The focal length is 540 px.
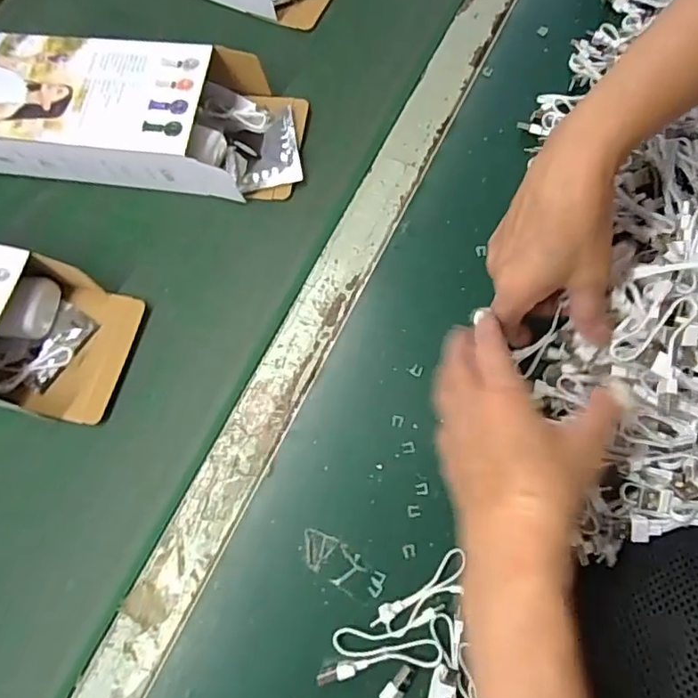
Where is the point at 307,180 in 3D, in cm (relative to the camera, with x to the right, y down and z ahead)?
(-3.1, -13.8, 43.6)

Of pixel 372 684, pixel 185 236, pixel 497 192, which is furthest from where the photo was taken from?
pixel 185 236

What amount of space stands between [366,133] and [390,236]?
9.9cm

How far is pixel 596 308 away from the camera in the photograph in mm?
311

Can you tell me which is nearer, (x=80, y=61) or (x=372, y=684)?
(x=372, y=684)

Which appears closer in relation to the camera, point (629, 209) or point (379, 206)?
point (629, 209)

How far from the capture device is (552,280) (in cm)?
29.4

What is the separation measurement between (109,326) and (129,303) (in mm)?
22

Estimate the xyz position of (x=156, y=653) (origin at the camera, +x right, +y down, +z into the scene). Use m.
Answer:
(-0.114, 0.185, 0.375)

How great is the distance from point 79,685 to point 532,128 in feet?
1.592

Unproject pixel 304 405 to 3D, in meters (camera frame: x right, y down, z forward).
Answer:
(-0.028, 0.037, 0.386)

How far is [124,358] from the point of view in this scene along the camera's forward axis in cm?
42.9

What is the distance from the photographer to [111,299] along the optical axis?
438 millimetres

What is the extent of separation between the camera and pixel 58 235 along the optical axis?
461mm

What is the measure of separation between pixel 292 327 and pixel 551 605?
0.259m

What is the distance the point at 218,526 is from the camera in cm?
38.8

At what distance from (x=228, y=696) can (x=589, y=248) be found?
336 millimetres

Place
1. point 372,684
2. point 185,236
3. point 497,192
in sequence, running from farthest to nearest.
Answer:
point 185,236, point 497,192, point 372,684

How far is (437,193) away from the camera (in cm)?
41.4

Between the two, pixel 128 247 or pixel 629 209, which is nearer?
pixel 629 209

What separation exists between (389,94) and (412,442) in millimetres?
291

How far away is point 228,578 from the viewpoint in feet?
1.213

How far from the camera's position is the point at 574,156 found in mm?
266
